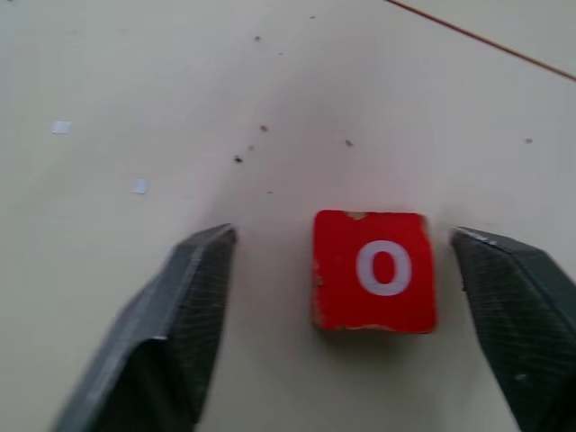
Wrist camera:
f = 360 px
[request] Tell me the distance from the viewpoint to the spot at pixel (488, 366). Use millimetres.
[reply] 85
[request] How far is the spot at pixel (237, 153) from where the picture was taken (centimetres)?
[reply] 10.8
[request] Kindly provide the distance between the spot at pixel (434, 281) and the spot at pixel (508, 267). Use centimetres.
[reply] 2.5
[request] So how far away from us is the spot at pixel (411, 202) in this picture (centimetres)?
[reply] 10.0
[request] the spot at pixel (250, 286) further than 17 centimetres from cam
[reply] No
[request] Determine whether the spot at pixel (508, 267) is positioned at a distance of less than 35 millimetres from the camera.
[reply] No
